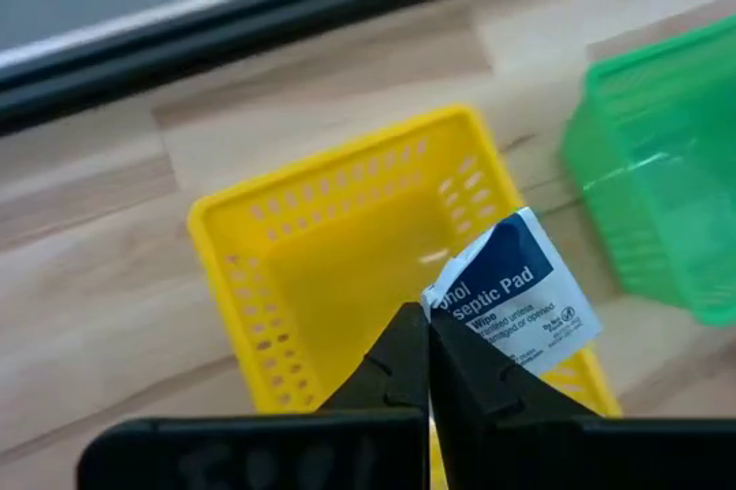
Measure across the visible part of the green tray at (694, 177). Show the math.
True span ≈ 11.9 cm
Opposite edges: (692, 31), (692, 313)
Span in pixels = 313 - 31 = 282 px
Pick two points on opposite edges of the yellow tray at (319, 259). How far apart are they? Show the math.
True span ≈ 11.5 cm
Opposite edges: (222, 317), (522, 203)
Span in pixels = sqrt((522 - 222)^2 + (317 - 203)^2) = 321 px
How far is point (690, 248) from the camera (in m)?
0.23
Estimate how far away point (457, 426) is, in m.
0.08
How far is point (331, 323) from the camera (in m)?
0.21
